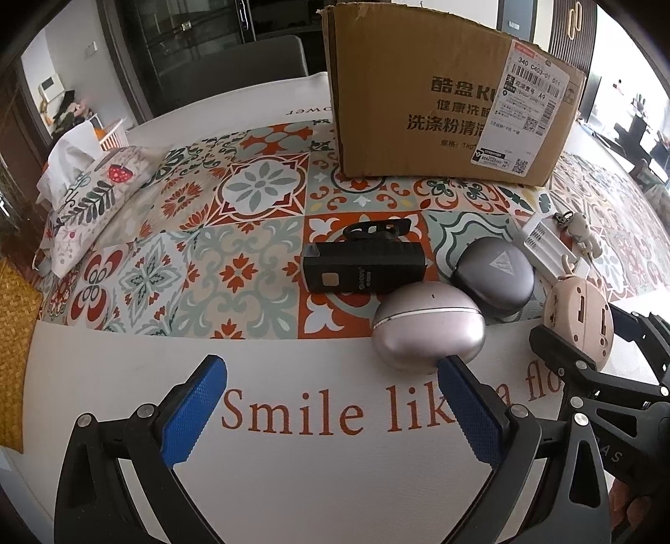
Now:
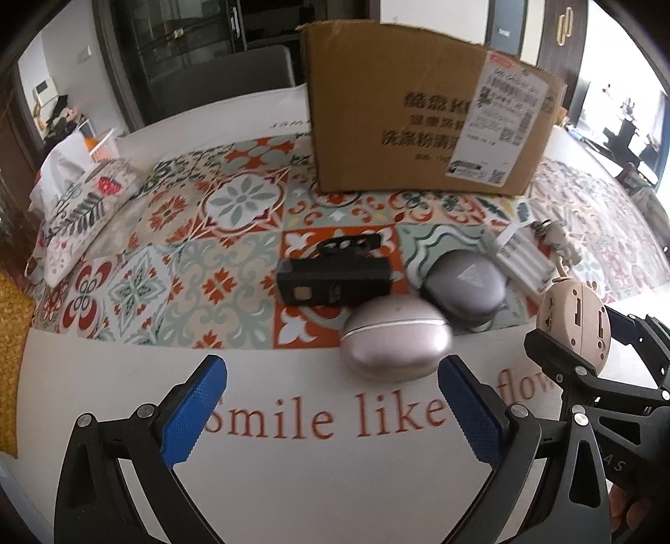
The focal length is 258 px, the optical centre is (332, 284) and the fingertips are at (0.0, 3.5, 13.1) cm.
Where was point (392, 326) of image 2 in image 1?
[424, 314]
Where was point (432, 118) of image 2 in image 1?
[458, 104]
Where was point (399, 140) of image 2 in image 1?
[425, 125]
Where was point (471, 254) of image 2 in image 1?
[501, 242]
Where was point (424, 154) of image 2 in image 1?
[450, 140]
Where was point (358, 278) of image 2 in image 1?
[389, 264]
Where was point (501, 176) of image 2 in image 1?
[524, 166]
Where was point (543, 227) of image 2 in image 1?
[565, 219]
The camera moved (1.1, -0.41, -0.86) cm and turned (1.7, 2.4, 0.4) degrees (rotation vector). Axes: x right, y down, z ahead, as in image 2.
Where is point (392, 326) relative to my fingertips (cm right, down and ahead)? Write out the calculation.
In image 1: (424, 314)
Lens distortion: too large to triangulate
Estimated depth: about 13.1 cm
Right of the camera = (x - centre x) * depth / focal length = (392 - 332) * 13.1 / 258 = 3.0 cm
Down from the camera = (y - centre y) * depth / focal length = (326 - 284) * 13.1 / 258 = 2.1 cm
From the fingertips = (right, down, depth) - fingertips = (3.0, 2.1, 13.1) - (0.0, 3.5, 13.1) = (3.0, -1.4, 0.0) cm
Would the fingertips close on that exact spot? maybe
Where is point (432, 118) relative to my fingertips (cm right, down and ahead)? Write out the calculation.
In image 1: (458, 104)
Lens distortion: too large to triangulate
Estimated depth: about 15.9 cm
Right of the camera: about 7.8 cm
Down from the camera: about -13.0 cm
From the fingertips = (right, down, depth) - fingertips = (7.8, -13.0, 15.9) - (0.0, 3.5, 13.1) = (7.8, -16.5, 2.8) cm
Would the fingertips close on that exact spot? no
